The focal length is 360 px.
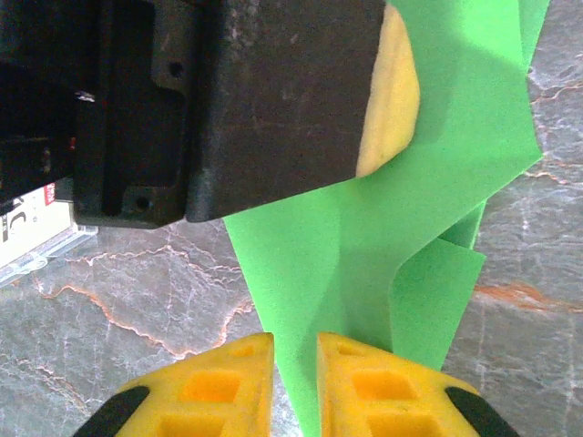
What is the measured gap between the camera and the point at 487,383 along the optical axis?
90 mm

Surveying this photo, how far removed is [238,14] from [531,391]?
0.347ft

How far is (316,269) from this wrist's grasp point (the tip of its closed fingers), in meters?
0.022

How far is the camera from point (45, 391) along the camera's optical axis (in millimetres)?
167

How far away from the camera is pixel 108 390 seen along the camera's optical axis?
149mm

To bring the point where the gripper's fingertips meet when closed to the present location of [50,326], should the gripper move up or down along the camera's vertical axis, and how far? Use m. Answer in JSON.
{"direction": "down", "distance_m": 0.019}

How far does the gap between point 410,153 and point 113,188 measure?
0.075 metres

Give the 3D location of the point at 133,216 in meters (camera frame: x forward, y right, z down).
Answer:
(0.066, -0.030, 0.000)

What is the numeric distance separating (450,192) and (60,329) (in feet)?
0.595

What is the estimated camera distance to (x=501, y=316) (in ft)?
0.299

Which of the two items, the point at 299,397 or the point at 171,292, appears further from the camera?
the point at 171,292

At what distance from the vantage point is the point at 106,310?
0.156 meters

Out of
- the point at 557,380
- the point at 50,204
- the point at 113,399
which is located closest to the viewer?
the point at 113,399

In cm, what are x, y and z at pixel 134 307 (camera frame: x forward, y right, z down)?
(14.9, -6.8, 3.9)

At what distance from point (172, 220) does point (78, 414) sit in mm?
141

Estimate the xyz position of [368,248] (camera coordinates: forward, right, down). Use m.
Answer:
(0.090, 0.018, 0.008)

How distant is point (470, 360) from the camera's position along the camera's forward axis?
3.64 inches

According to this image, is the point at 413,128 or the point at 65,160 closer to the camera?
the point at 65,160

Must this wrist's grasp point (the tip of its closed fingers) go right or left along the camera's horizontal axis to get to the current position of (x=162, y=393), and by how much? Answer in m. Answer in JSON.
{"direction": "left", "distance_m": 0.024}

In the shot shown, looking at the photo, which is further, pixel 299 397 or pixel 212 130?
pixel 299 397

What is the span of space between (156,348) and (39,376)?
7.9cm

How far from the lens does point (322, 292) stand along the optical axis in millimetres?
96

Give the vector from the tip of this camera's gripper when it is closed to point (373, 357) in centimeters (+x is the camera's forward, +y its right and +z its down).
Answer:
(-1.8, 1.6, -0.5)

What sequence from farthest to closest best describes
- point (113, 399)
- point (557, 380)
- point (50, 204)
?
1. point (50, 204)
2. point (557, 380)
3. point (113, 399)

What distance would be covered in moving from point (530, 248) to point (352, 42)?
6.8 cm

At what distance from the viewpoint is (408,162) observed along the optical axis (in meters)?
0.095

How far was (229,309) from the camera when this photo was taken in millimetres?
128
